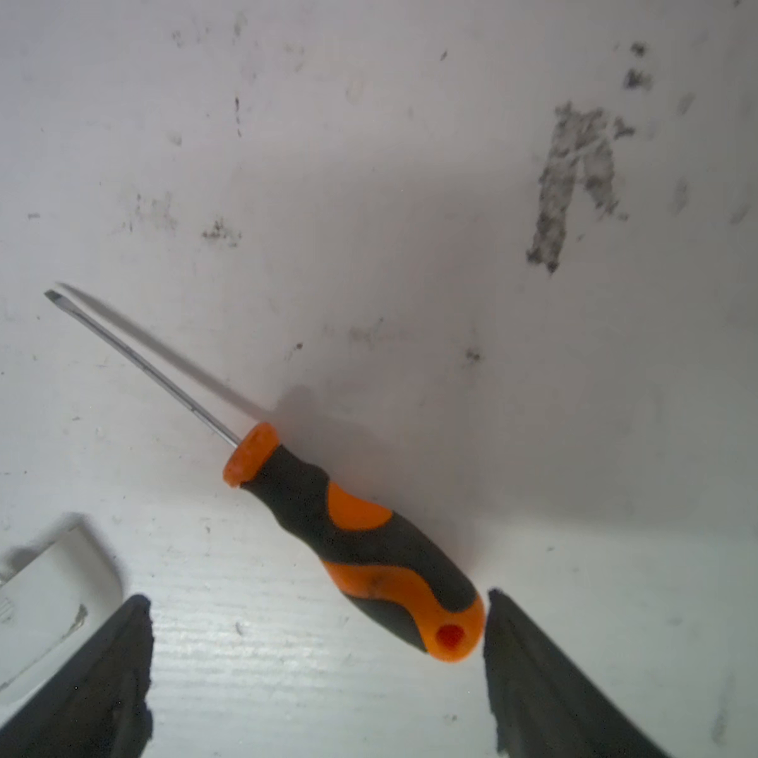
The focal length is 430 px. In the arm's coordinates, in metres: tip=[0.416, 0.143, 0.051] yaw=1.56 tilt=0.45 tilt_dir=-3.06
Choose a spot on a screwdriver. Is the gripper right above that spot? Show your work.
Screwdriver: at (392, 572)
Where the gripper would land: (319, 570)
Gap right in the image ≈ 0.019 m
Gap up in the image ≈ 0.001 m
Image right, in the arm's axes = (cos(yaw), sin(yaw)) = (cos(1.56), sin(1.56)) = (0.011, 1.000)
Image up, in the arm's axes = (-sin(yaw), cos(yaw)) = (-1.000, 0.011)
Move = gap right × image right + gap up × image up = 0.019 × (0.011, 1.000) + 0.001 × (-1.000, 0.011) = (-0.001, 0.019) m
Goal = tip + move = (0.416, 0.143) + (-0.001, 0.019) = (0.415, 0.162) m
Length of the move = √((-0.001)² + 0.019²) = 0.019 m
Lined up (within 0.02 m)? 0.019 < 0.02, so yes
